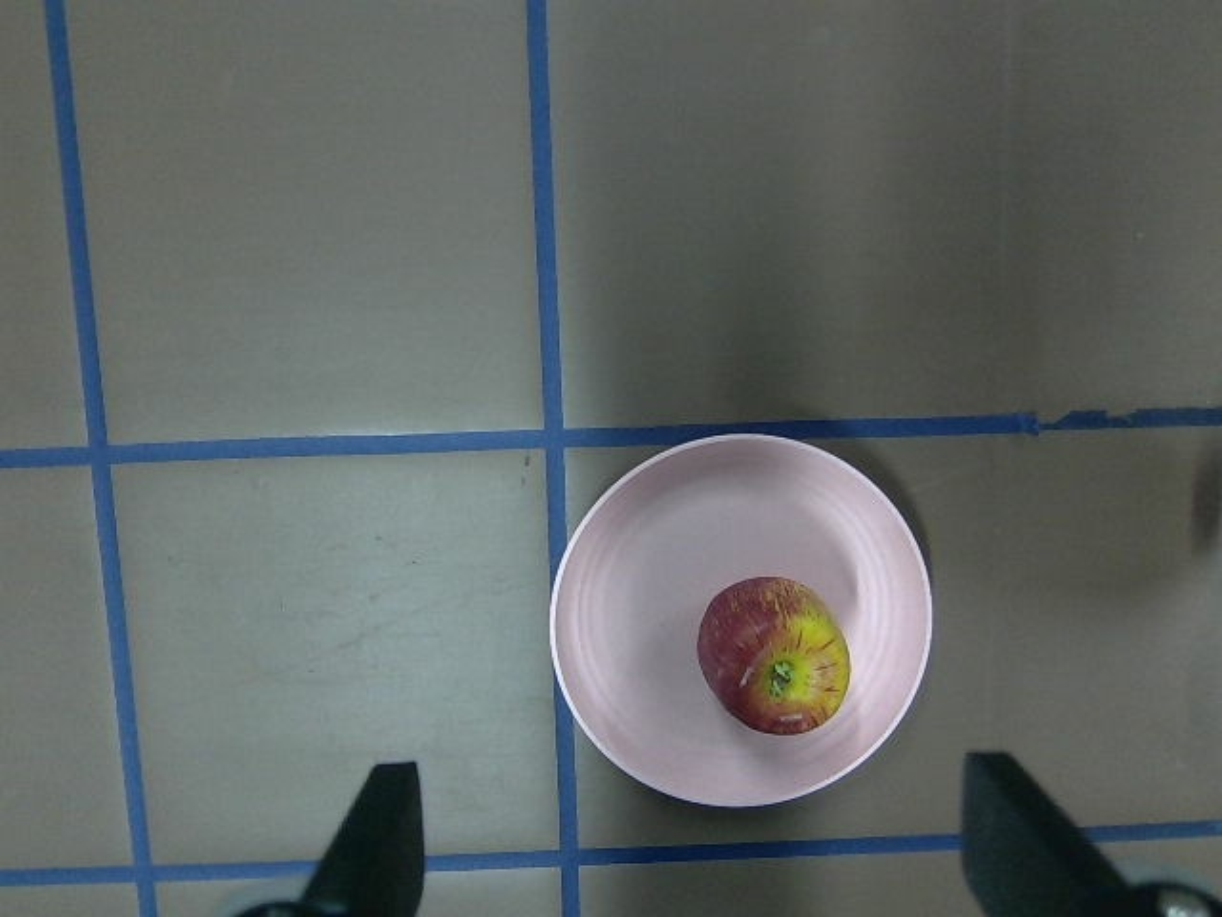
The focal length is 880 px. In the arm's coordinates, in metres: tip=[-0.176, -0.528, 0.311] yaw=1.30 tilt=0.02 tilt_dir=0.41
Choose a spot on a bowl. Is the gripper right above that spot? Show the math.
Bowl: at (718, 511)
Going straight down, the gripper lands at: (631, 500)
Gap right in the picture ~ 0.047 m
Gap up in the picture ~ -0.007 m
Picture right, in the arm's axes = (cos(yaw), sin(yaw)) = (cos(1.30), sin(1.30)) = (0.267, 0.964)
Picture up, in the arm's axes = (-sin(yaw), cos(yaw)) = (-0.964, 0.267)
Move = gap right * picture right + gap up * picture up = 0.047 * (0.267, 0.964) + (-0.007) * (-0.964, 0.267) = (0.019, 0.043) m
Goal = tip + move = (-0.176, -0.528) + (0.019, 0.043) = (-0.157, -0.485) m
Distance to move = sqrt(0.019**2 + 0.043**2) = 0.047 m
Lined up (within 0.02 m)? 0.047 >= 0.02, so no
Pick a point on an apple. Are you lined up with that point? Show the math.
Apple: at (770, 644)
Going straight down, the gripper lands at: (631, 500)
Gap right in the picture ~ 0.063 m
Gap up in the picture ~ -0.058 m
Picture right, in the arm's axes = (cos(yaw), sin(yaw)) = (cos(1.30), sin(1.30)) = (0.267, 0.964)
Picture up, in the arm's axes = (-sin(yaw), cos(yaw)) = (-0.964, 0.267)
Move = gap right * picture right + gap up * picture up = 0.063 * (0.267, 0.964) + (-0.058) * (-0.964, 0.267) = (0.073, 0.045) m
Goal = tip + move = (-0.176, -0.528) + (0.073, 0.045) = (-0.103, -0.483) m
Distance to move = sqrt(0.073**2 + 0.045**2) = 0.086 m
Lined up (within 0.02 m)? 0.086 >= 0.02, so no
